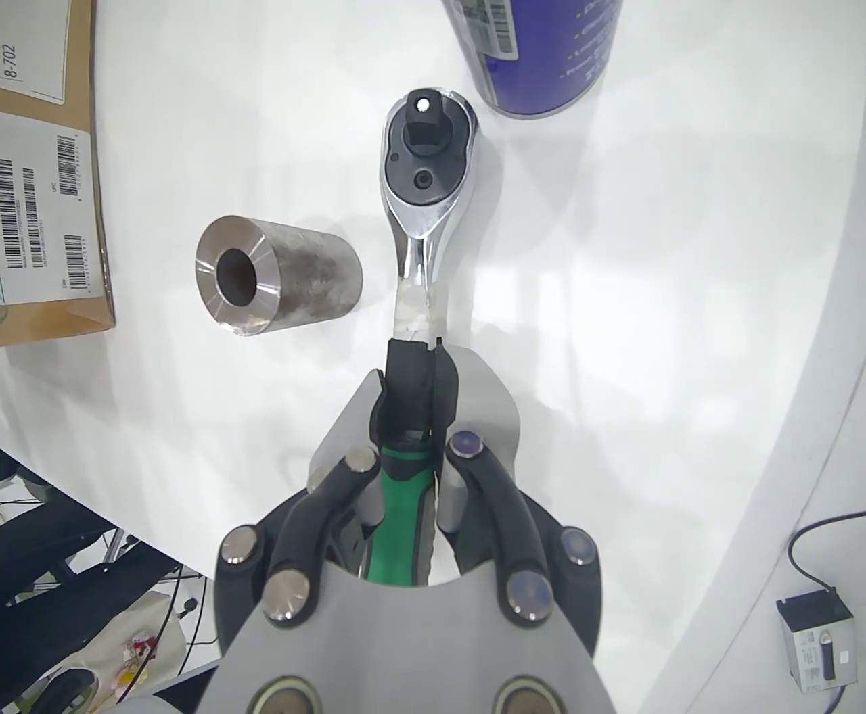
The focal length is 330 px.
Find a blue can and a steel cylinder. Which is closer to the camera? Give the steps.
Blue can: pixel (541, 46), depth ≈ 7.2 cm
Steel cylinder: pixel (279, 275), depth ≈ 10.3 cm
Compare the depths: 7.2 < 10.3
Closer: blue can
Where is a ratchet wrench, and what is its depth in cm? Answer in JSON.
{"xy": [423, 203], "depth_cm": 9.9}
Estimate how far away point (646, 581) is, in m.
0.132
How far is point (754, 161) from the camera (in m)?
0.091
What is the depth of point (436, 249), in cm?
10.5
